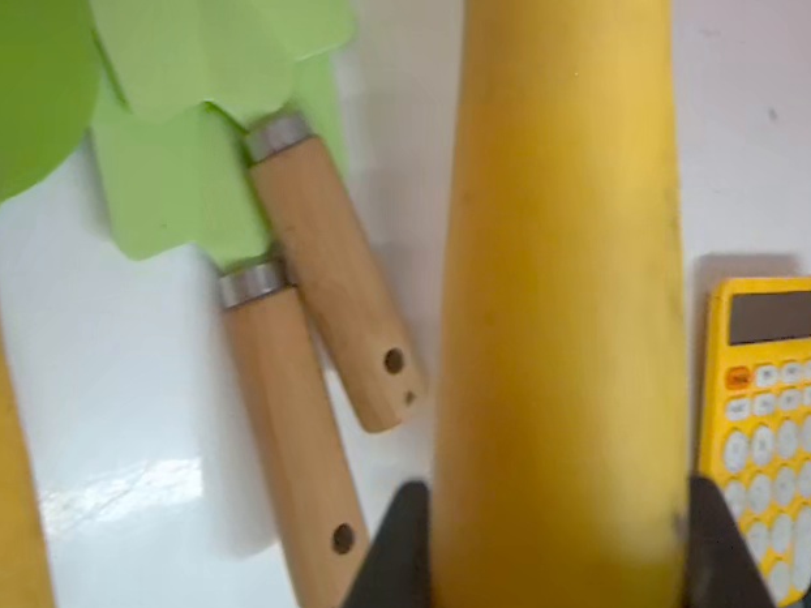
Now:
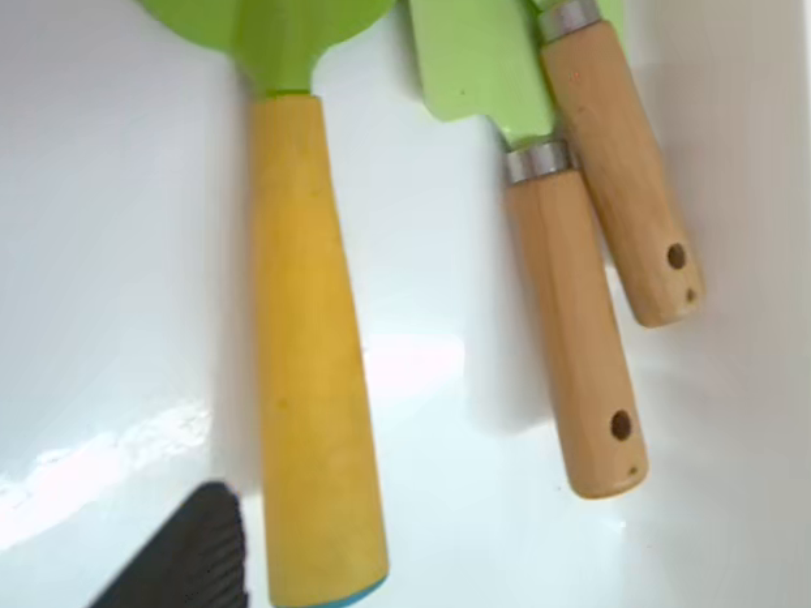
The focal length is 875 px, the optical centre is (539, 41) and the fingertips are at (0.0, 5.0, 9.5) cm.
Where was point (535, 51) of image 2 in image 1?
[243, 171]
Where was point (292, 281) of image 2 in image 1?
out of view
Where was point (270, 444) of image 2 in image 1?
out of view
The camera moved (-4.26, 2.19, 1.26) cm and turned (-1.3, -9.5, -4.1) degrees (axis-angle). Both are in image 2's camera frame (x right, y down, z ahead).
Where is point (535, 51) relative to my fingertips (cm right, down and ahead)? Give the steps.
Same point in image 1: (243, 171)
Lens distortion: small
Corrected for the turn = (243, 171) rotated by (1.3, 9.5, 4.1) degrees = (391, 130)
Shift in x = 391 − 535 = -144 px
Pixels from centre = 391 − 539 = -148 px
Depth = (focal length × move right − pixels from centre × move ahead) / shift = (875 × (-4.26) − (-148) × 1.26) / (-144) = (-3727.5 − (-186.48)) / (-144) = -3541.02 / (-144) = 24.6 cm
Right of the camera = (x − centre x) × depth / focal length = (535 − 539) × 24.6 / 875 = -0.1 cm
Down from the camera = (y − centre y) × depth / focal length = (51 − 41) × 24.6 / 875 = 0.3 cm
Offset = (right, down, depth) − fingertips = (-0.1, 0.3, 24.6) − (0.0, 5.0, 9.5) = (-0.1, -4.7, 15.1) cm
If I closed now, would that point be between the fingertips? no
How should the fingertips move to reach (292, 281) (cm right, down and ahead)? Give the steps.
Same point in image 1: out of view, so can't triangulate
Estimated depth ≈ 19.2 cm
Right of the camera ≈ -5.4 cm
Down from the camera ≈ 4.9 cm
Offset = (right, down, depth) − fingertips = (-5.4, 4.9, 19.2) − (0.0, 5.0, 9.5) = (-5.4, -0.1, 9.7) cm
If I closed now, would that point be between the fingertips? no
